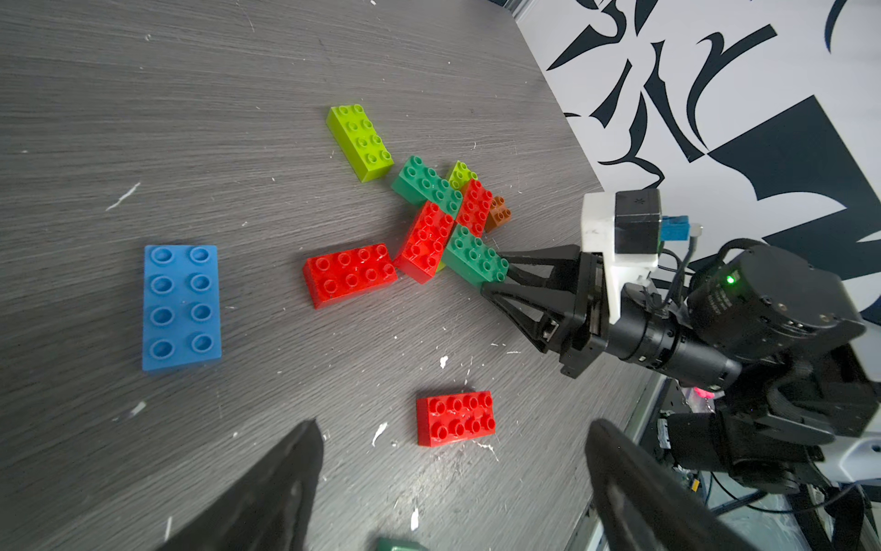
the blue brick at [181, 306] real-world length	63 millimetres
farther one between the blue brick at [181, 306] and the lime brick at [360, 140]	the lime brick
